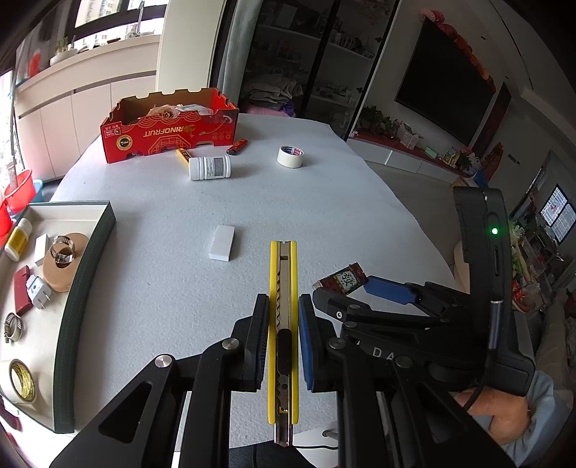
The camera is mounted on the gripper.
In three-dimensional space, how far apart are the white table at (323, 201) and the yellow utility knife at (283, 274) (metres)?
Answer: 0.282 meters
Which one is more distant from the lens: the red carton at (168, 133) or the yellow utility knife at (283, 274)?
Answer: The red carton
Which sits closer to the camera, the white block at (223, 242) or the surface at (168, 282), in this frame?
Answer: The surface at (168, 282)
How distant is the white block at (223, 242) from the red lighter at (237, 145) (metres)?
Answer: 0.278 meters
Relative to the camera, is the red lighter at (237, 145) farther off than the white pill bottle at (209, 167)? Return a boolean.
Answer: True
